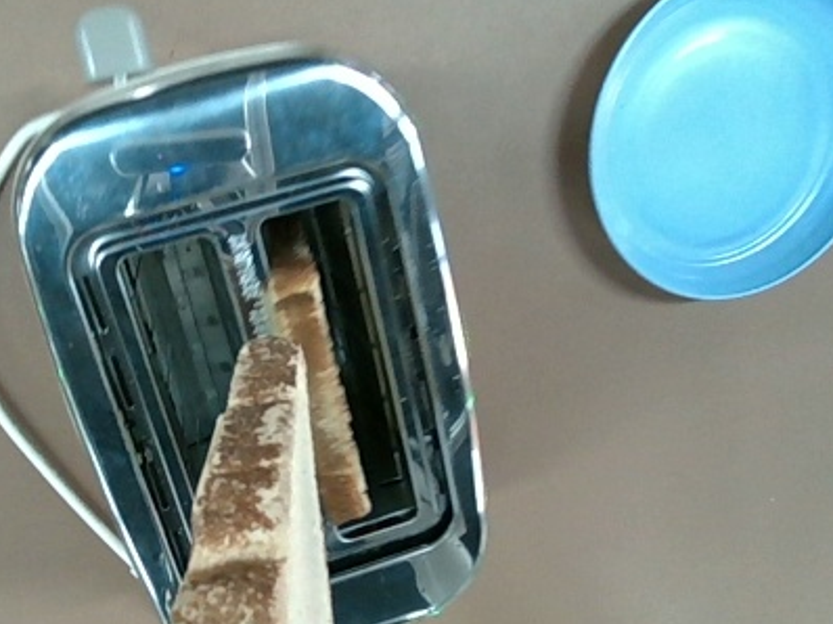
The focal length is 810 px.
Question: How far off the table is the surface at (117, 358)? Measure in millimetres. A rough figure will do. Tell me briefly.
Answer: The surface at (117, 358) is 180 millimetres above the table.

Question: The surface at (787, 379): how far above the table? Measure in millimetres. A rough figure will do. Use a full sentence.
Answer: Measured up from the table, the surface at (787, 379) is at 0 millimetres.

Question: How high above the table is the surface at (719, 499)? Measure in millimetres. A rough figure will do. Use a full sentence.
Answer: Relative to the table, the height of the surface at (719, 499) is 0 millimetres.

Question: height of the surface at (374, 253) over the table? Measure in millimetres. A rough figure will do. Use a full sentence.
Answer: Measured up from the table, the surface at (374, 253) is at 179 millimetres.

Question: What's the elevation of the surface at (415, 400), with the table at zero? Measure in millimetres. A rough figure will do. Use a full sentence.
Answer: Measured up from the table, the surface at (415, 400) is at 179 millimetres.

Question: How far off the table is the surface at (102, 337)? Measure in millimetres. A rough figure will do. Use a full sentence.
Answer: Measured up from the table, the surface at (102, 337) is at 181 millimetres.

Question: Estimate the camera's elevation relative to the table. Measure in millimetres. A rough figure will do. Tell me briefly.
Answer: The lens's height over the table is 475 millimetres.

